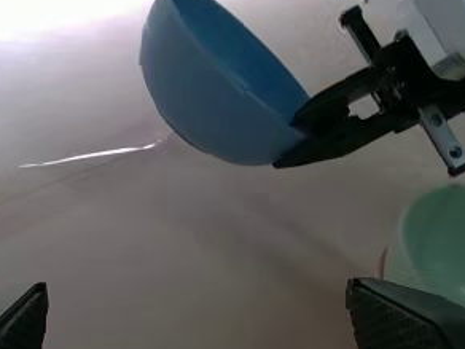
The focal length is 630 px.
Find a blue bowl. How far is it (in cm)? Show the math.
Pixel: (222, 88)
Edges: (148, 17), (283, 152)
Apparent span = √((283 - 148)² + (152 - 17)²) = 191 px
Actual span ≈ 10.3 cm
Depth = focal length × actual span / apparent span = 630 × 10.3 / 191 = 34.0 cm
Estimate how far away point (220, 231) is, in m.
0.37
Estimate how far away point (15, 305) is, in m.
0.09
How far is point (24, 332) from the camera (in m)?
0.09
